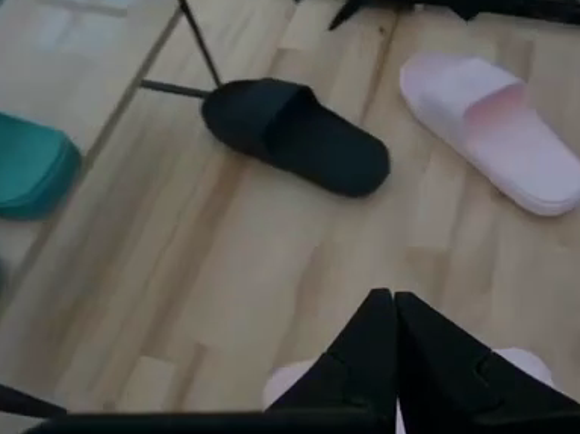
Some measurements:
Compute the depth of pixel 453,118 in camera coordinates.
Answer: Estimated at 0.512 meters.
Along the viewing direction, how far away is pixel 15,399?
Answer: 0.500 meters, roughly.
How far from the camera would you say pixel 485,268 is?
Answer: Somewhere near 0.482 meters.
nearer the camera? pixel 123,251 or pixel 545,421
Answer: Pixel 545,421, it seems.
From where this photo was taken, how far away is pixel 551,182?
Answer: 0.474 meters from the camera.
Depth of pixel 38,365 from the viewer?
Answer: It's 0.525 meters away.
Kindly provide the distance between pixel 453,118 and pixel 551,182.
Answer: Somewhere around 0.122 meters.
